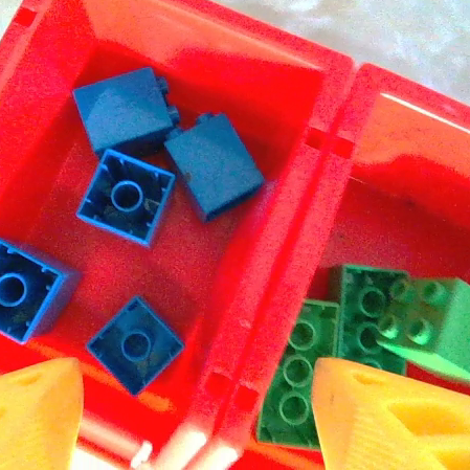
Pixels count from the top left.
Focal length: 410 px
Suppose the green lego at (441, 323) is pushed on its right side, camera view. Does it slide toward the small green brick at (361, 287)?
Yes.
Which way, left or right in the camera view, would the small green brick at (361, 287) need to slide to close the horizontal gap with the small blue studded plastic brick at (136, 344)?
Left.
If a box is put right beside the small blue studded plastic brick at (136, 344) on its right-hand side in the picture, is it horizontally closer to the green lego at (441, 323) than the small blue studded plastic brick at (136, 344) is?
Yes.
